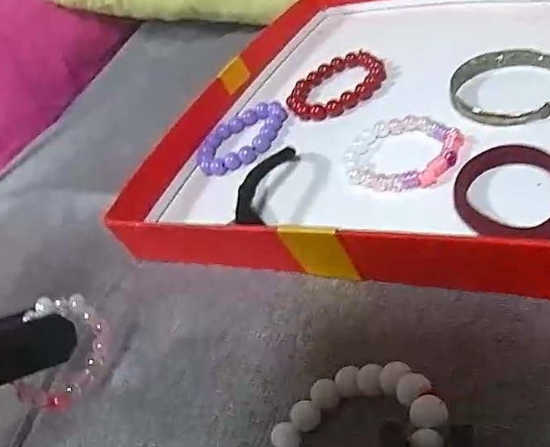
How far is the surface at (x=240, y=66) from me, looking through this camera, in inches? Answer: 13.5
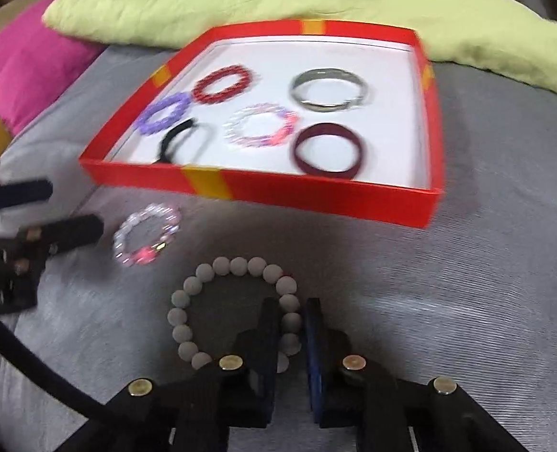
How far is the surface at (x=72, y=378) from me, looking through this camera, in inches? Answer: 4.9
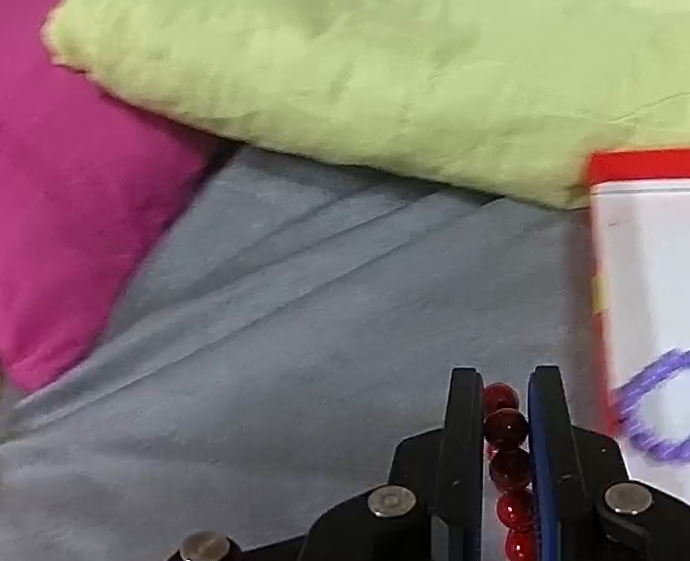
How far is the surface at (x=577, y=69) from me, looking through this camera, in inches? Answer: 13.0
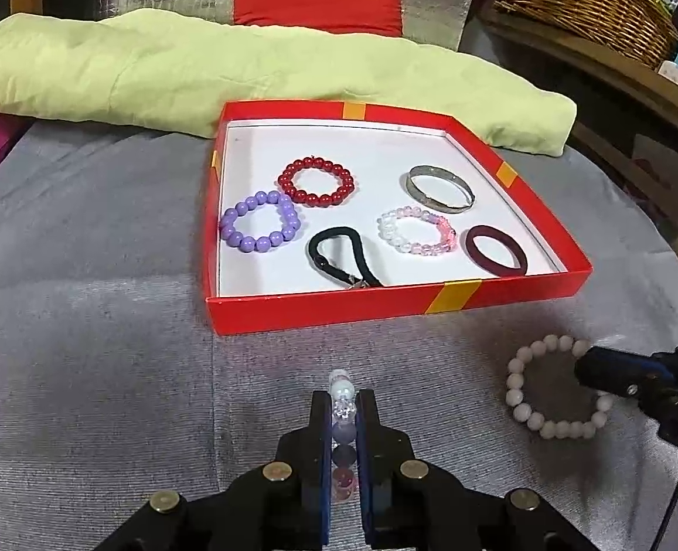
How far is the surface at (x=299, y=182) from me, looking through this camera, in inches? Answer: 11.1
